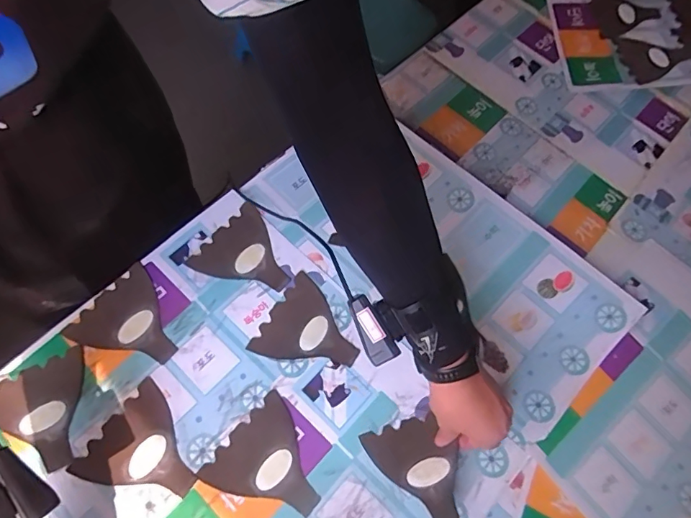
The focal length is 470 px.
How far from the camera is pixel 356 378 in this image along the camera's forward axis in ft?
1.967

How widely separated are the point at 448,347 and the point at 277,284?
0.274 m

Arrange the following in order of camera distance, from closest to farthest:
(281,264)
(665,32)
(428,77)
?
(281,264), (428,77), (665,32)

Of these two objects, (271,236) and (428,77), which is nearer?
(271,236)

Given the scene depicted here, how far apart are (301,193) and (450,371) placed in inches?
14.52

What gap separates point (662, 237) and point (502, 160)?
27.3 cm

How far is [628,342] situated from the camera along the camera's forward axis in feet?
2.152

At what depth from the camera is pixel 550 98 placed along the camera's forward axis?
863 mm

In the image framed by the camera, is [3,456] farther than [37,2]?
Yes

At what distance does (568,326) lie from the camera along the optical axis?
2.149 ft

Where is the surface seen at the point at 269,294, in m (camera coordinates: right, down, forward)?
(-0.103, 0.048, 0.633)

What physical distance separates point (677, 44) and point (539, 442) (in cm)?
82.5

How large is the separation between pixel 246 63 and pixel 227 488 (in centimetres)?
144.5

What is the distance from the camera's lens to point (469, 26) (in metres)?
0.916

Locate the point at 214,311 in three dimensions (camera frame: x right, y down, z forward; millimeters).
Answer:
(-173, 69, 615)

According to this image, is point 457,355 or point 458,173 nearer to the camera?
point 457,355

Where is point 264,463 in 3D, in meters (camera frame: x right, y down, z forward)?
(-0.094, 0.236, 0.541)

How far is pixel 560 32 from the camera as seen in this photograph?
37.42 inches

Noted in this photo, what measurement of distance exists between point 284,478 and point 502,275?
39.4 centimetres

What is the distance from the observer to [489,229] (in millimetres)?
701

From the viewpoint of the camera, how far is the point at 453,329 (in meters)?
0.460

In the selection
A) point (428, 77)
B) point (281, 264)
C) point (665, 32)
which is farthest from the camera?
point (665, 32)

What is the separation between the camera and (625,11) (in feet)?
3.248
